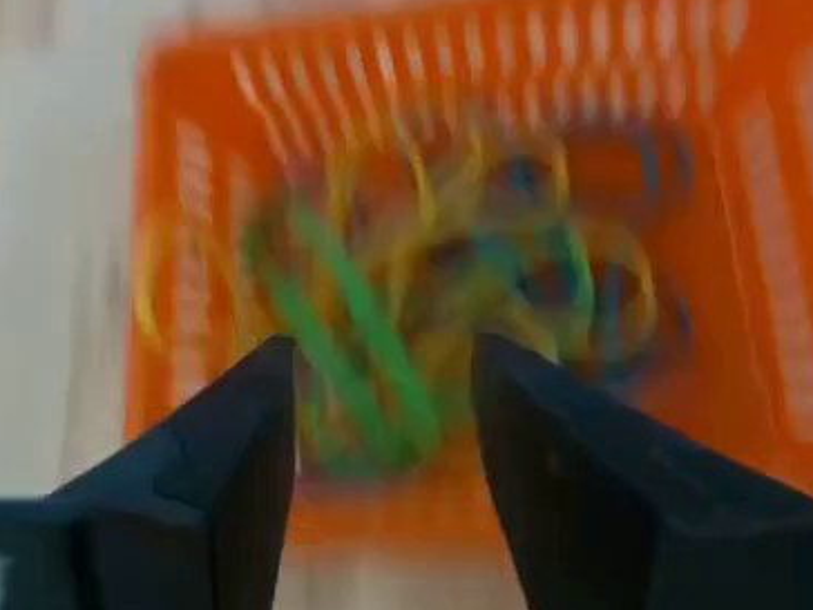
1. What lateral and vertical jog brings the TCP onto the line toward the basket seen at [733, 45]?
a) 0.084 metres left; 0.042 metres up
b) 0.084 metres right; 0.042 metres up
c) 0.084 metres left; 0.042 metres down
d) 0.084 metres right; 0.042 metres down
b)
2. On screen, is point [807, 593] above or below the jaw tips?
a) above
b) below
b)
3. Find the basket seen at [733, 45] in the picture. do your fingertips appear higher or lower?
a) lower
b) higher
a)
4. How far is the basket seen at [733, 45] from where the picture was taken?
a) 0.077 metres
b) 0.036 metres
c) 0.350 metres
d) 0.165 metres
d)
